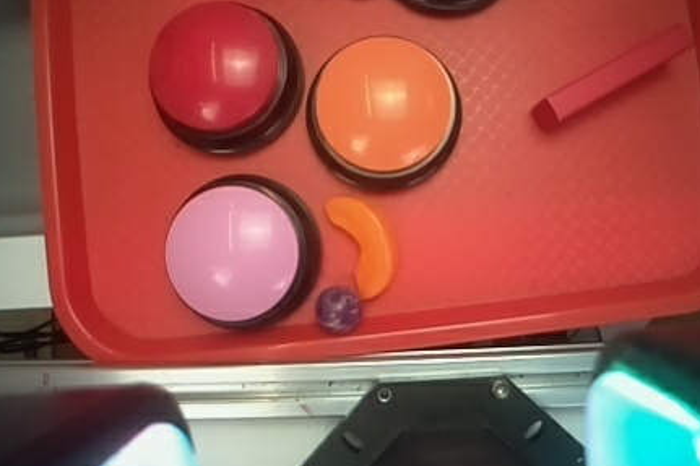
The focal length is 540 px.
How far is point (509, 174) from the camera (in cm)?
31.4
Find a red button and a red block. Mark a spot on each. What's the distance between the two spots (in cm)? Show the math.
Red button: at (221, 70), depth ~ 28.3 cm
Red block: at (614, 78), depth ~ 29.1 cm
Gap in the image plane ~ 21.3 cm
Depth gap = 29.1 - 28.3 = 0.8 cm
Distance = sqrt(gap in the image plane**2 + depth gap**2) = sqrt(21.3**2 + 0.8**2) = 21.3 cm
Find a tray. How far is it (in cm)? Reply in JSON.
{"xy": [635, 234], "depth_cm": 31.3}
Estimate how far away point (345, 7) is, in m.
0.320
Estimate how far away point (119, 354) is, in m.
0.299
